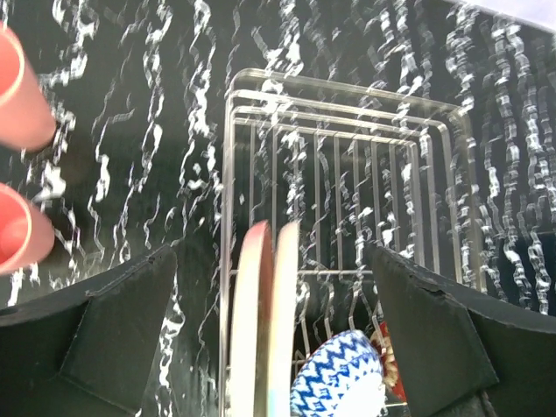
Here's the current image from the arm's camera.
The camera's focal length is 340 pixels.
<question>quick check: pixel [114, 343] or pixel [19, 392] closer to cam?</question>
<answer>Pixel [19, 392].</answer>
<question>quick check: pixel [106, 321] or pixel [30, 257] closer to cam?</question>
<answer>Pixel [106, 321].</answer>
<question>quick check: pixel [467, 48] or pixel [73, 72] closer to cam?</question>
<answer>Pixel [73, 72].</answer>
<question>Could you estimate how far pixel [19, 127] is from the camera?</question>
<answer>Roughly 0.329 m.</answer>
